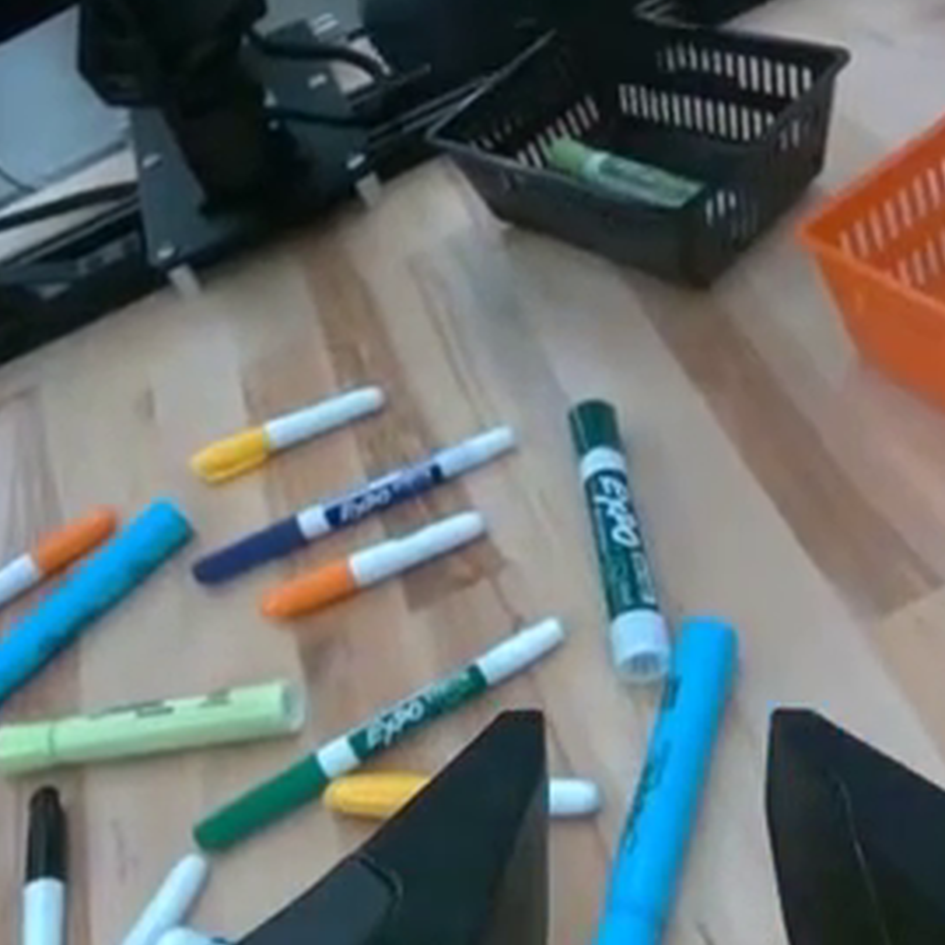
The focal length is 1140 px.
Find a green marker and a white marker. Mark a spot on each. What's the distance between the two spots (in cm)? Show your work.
Green marker: at (523, 649), depth ≈ 37.5 cm
White marker: at (180, 880), depth ≈ 35.9 cm
Offset in the image plane ≈ 13.0 cm
Depth offset = 37.5 − 35.9 = 1.6 cm
Total distance = √(offset in the image plane² + depth offset²) = √(13.0² + 1.6²) = 13.1 cm
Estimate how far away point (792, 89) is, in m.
0.478
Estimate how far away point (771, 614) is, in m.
0.362
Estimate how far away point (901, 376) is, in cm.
40.0
